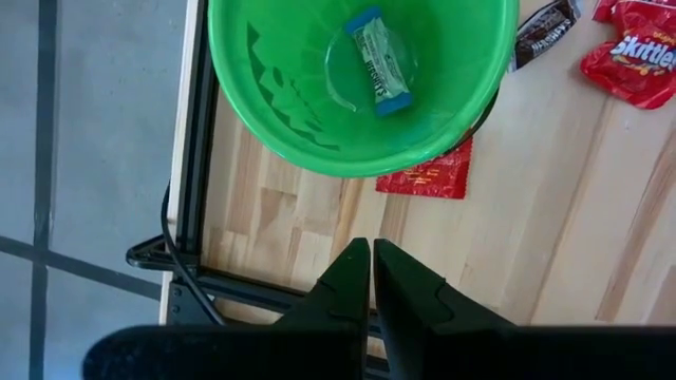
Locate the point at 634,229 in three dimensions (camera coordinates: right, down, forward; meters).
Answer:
(0.266, 0.033, 0.307)

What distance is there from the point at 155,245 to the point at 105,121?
117.5cm

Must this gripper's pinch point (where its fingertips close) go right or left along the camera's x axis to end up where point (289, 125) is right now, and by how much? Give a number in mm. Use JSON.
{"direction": "left", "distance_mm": 44}

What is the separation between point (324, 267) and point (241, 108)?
20.6 cm

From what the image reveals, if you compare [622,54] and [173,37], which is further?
[173,37]

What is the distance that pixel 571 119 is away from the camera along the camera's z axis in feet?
0.98

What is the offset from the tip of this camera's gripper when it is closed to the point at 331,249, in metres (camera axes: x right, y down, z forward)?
(-0.020, 0.039, 0.243)

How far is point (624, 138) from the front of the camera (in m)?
0.29

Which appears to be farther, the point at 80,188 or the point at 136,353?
the point at 80,188

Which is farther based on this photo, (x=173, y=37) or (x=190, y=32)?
(x=173, y=37)

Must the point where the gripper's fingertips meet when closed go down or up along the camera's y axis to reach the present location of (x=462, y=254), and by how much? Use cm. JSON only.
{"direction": "down", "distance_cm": 4.1}

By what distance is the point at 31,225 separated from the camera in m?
1.42

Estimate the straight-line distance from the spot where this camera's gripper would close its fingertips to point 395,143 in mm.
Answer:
133

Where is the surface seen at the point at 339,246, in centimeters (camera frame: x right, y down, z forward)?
(-0.1, 5.4, 35.1)

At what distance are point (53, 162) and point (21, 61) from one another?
15.21 inches

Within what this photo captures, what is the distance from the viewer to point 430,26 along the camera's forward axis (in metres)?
0.27

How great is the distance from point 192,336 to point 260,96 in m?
0.21

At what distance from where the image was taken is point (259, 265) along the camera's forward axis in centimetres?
36.8

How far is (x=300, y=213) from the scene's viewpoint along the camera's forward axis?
350mm

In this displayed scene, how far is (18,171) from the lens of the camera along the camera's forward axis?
54.39 inches

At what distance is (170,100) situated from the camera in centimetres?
120.7

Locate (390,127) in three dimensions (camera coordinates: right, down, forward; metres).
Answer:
(0.043, -0.057, 0.296)

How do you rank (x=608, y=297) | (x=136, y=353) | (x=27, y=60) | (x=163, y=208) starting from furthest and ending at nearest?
(x=27, y=60), (x=163, y=208), (x=608, y=297), (x=136, y=353)

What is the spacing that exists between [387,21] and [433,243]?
20.8 centimetres

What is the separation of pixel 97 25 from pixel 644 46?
5.020 feet

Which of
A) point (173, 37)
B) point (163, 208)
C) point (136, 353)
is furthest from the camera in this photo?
point (173, 37)

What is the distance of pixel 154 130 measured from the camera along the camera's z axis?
4.067ft
